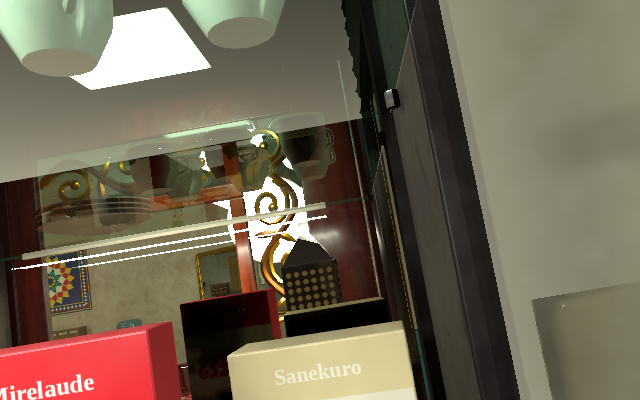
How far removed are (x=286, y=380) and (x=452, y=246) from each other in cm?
11.6

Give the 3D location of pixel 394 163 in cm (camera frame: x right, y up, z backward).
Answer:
(6.1, 3.0, -42.6)

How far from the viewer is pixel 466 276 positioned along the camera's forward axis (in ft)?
0.90

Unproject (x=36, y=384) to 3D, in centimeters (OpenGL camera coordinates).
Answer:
(-12.6, -8.2, -23.2)

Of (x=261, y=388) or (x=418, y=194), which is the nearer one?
(x=261, y=388)

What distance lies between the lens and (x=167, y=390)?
24.8 cm

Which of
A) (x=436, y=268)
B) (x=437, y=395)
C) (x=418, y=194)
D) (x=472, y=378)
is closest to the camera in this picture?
(x=472, y=378)

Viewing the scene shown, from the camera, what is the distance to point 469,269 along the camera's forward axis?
0.898 feet

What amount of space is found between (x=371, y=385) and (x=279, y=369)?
0.166 ft

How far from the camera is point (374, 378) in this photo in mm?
278

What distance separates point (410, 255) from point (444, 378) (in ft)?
0.32

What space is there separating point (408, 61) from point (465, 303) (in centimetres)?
14.4

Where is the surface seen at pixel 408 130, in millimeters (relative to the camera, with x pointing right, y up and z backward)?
(61, 48, -359)

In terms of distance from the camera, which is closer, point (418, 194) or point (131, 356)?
point (131, 356)

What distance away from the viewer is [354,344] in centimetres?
28.2

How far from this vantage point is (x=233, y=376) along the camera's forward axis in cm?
28.9

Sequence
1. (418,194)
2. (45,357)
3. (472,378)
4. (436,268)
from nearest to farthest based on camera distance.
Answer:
1. (45,357)
2. (472,378)
3. (436,268)
4. (418,194)

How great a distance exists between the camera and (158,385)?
0.24m

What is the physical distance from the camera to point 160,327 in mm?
253

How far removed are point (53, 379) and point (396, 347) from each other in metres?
0.17

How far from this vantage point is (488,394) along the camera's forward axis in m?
0.27

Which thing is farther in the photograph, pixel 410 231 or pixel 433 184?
pixel 410 231

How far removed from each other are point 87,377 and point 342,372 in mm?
126
